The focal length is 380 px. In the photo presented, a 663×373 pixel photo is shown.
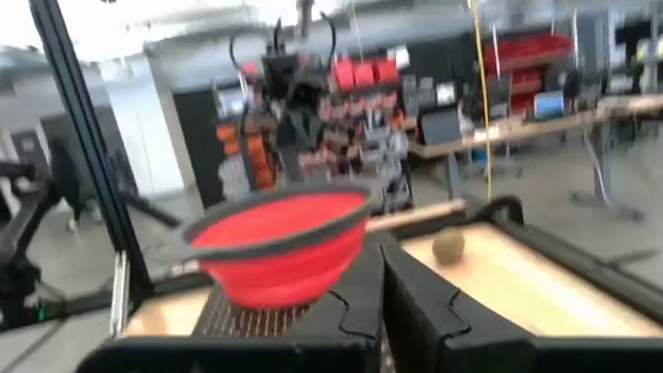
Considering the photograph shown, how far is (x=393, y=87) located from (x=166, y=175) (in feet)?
10.967

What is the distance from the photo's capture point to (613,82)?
3.925 m

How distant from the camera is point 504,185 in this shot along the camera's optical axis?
3.796m

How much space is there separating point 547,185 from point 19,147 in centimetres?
578.9

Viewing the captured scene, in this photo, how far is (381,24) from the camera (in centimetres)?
468.9

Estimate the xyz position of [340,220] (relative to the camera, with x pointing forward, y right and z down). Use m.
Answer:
(0.293, 0.007, 0.027)

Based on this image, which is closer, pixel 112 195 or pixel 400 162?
pixel 112 195

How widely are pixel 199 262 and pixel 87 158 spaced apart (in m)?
0.538

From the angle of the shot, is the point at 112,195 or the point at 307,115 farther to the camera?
the point at 112,195

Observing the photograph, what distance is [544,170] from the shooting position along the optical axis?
13.080 feet

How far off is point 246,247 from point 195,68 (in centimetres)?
487.6

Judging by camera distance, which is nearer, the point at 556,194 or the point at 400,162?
the point at 400,162

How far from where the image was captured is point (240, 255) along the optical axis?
0.931ft

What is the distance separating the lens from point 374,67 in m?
2.276

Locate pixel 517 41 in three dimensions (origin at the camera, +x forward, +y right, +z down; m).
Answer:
(4.536, 2.262, -1.754)

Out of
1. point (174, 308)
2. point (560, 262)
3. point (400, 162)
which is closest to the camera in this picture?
point (560, 262)

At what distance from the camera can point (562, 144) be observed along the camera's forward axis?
15.979 feet

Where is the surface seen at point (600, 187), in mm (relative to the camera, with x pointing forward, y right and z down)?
(2679, 1956, 9)

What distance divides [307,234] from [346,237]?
1.58 inches

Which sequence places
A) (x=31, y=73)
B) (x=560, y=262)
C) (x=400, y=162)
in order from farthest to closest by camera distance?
1. (x=31, y=73)
2. (x=400, y=162)
3. (x=560, y=262)

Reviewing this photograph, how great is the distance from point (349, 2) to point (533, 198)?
10.277 feet

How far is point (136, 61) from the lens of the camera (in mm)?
4407

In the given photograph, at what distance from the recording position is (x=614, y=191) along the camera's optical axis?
2986 mm
